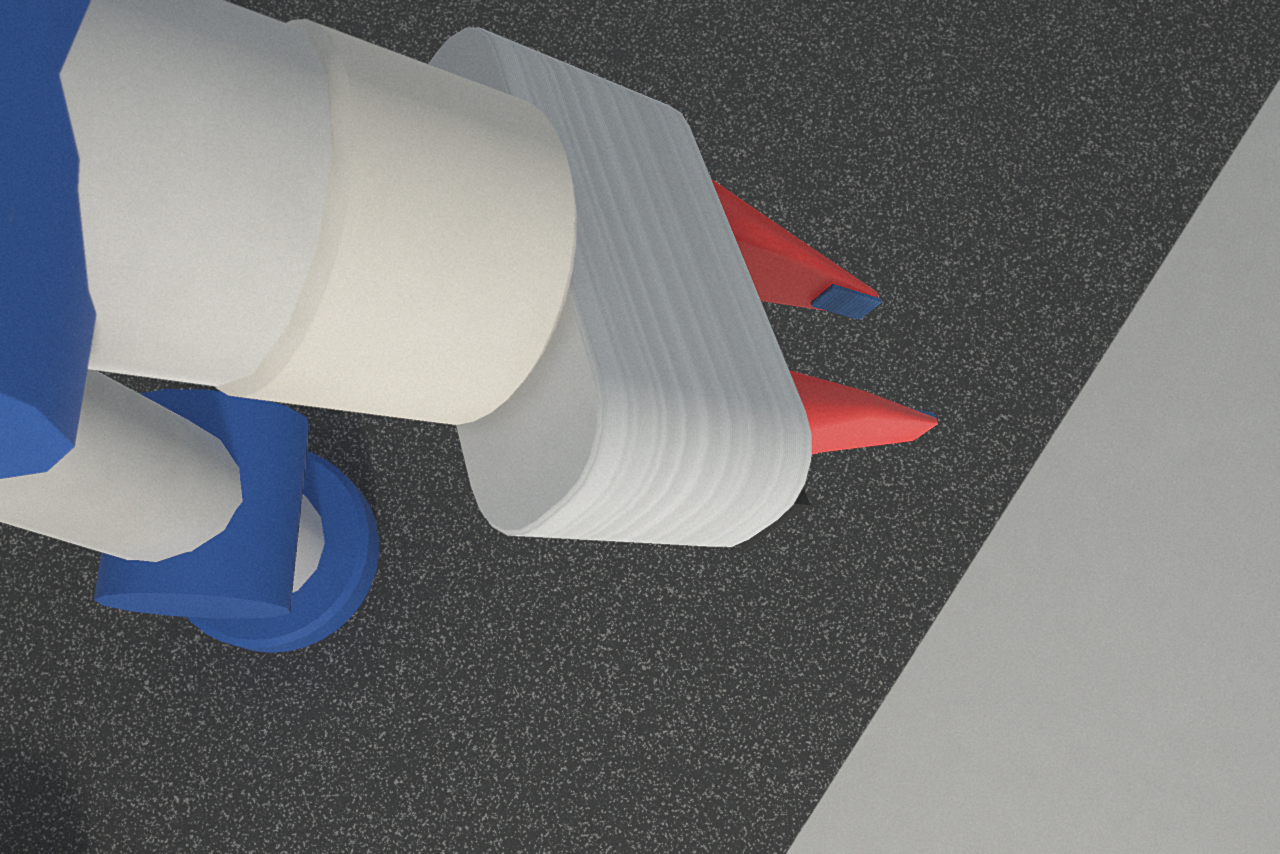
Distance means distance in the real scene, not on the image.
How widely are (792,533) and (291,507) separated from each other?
11.61 inches

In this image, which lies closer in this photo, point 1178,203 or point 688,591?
point 688,591

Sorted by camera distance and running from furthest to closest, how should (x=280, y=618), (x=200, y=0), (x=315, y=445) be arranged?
(x=315, y=445) > (x=280, y=618) > (x=200, y=0)

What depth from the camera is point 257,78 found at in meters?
0.186

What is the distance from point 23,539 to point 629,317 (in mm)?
600

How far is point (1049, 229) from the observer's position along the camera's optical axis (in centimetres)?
74.9

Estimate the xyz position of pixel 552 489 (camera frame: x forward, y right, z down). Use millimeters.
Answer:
(225, -17, 12)

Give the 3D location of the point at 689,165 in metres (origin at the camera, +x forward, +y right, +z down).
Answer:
(0.289, 0.013, -0.066)

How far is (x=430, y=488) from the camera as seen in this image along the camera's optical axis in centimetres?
70.2

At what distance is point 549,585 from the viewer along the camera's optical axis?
68.4 centimetres

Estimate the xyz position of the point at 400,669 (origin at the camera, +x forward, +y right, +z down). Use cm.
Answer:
(67.0, -14.1, 14.3)

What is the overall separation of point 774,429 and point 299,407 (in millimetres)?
528

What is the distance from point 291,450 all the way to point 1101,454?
135.3 cm

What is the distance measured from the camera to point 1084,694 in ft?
5.041

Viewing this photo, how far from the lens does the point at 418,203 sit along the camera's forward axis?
20.1cm

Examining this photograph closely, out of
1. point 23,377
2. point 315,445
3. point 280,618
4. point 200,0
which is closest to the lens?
point 23,377

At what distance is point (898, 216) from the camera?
75.3 centimetres

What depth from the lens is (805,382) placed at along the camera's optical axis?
0.284 m

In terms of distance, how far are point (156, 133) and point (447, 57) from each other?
0.114m

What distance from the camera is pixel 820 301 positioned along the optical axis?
0.352 m

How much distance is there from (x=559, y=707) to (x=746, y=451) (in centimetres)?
45.4

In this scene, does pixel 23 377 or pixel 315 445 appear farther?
pixel 315 445
